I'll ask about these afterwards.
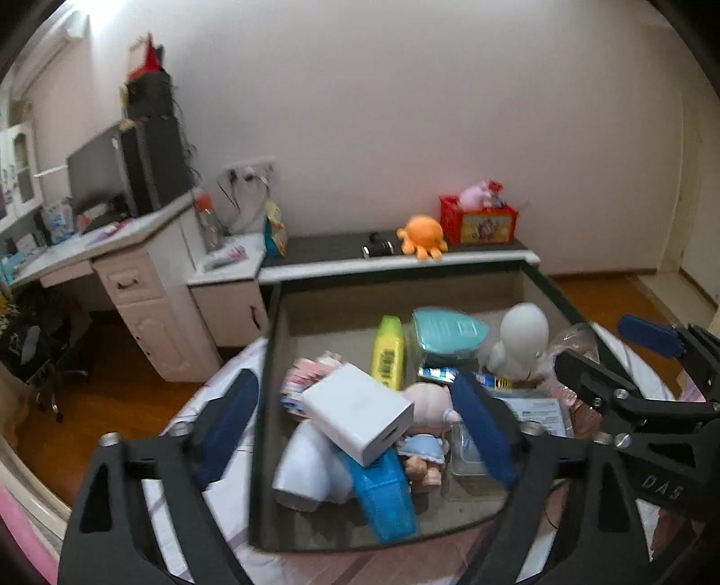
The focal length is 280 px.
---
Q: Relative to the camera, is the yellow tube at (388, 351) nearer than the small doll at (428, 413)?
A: No.
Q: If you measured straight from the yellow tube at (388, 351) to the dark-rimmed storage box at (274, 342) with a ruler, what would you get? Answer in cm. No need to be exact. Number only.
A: 9
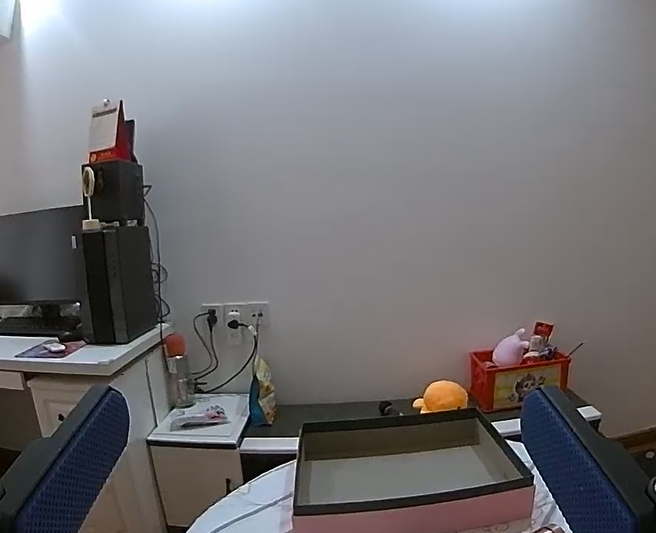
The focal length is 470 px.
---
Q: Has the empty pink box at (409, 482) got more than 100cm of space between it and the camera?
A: No.
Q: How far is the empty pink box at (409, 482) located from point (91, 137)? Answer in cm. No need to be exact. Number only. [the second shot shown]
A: 142
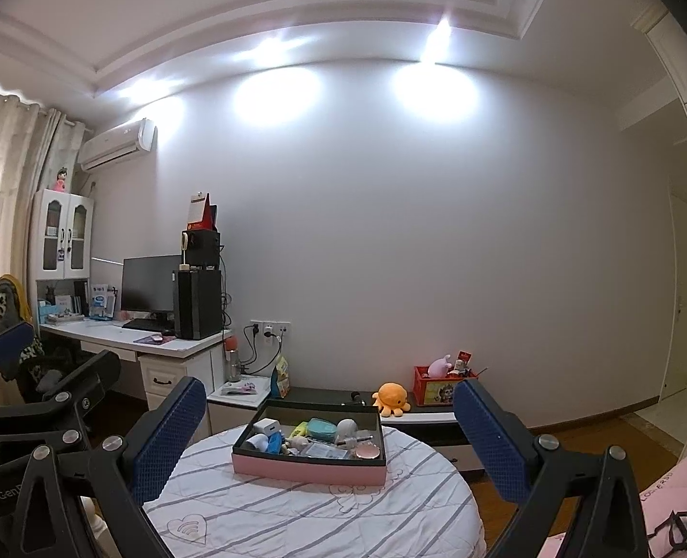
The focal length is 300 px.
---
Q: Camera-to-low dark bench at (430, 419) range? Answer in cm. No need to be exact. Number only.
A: 126
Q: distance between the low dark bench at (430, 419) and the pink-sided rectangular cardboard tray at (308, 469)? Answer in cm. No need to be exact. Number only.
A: 101
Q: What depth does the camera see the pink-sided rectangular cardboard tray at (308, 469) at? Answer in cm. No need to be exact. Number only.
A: 43
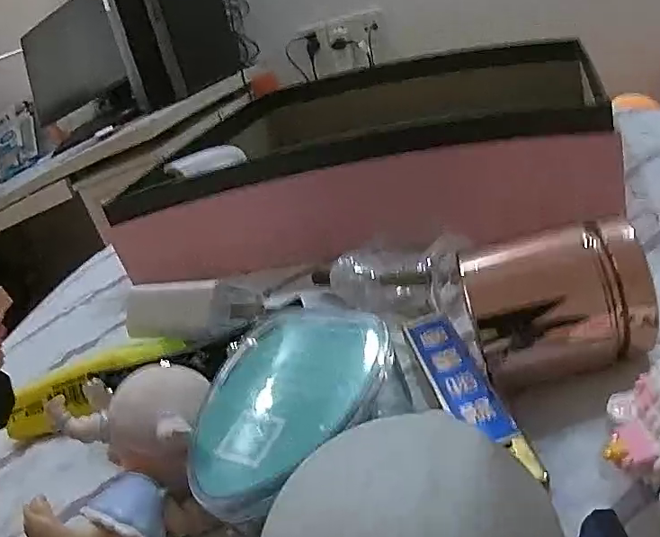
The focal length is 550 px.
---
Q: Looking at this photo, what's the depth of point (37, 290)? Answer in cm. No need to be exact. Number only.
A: 221
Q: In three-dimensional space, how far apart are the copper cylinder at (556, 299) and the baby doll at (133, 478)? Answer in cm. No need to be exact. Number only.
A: 13
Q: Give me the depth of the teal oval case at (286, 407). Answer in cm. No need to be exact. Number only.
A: 14
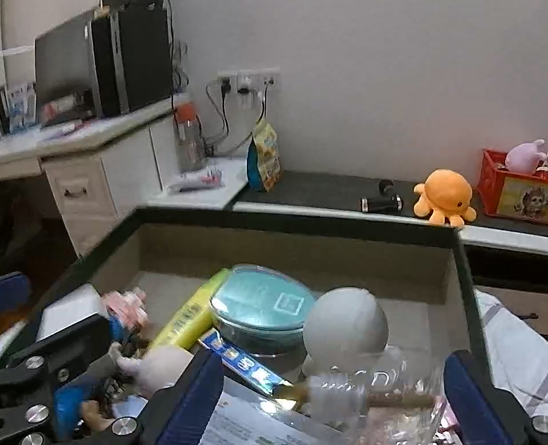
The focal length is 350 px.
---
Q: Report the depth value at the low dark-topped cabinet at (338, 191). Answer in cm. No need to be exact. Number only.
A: 114
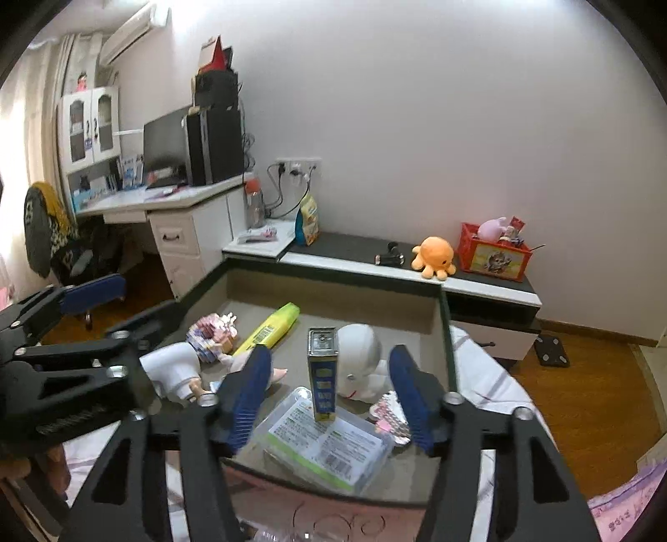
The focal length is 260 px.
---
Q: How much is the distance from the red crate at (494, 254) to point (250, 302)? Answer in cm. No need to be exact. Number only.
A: 104
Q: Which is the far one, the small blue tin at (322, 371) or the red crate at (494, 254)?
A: red crate
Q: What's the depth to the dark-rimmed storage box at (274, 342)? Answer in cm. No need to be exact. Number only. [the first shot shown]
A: 22
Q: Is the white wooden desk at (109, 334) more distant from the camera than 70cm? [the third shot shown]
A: Yes.
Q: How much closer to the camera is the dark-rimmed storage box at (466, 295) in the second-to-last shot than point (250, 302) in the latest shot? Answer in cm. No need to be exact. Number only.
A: 15
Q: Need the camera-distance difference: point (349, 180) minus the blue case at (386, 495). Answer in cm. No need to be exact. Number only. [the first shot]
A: 103
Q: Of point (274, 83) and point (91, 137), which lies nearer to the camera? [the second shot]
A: point (91, 137)
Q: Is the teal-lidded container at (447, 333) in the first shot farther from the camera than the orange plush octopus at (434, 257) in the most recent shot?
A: No.
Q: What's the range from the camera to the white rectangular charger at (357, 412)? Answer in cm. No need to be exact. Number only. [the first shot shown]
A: 12
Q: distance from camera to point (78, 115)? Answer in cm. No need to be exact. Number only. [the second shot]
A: 165
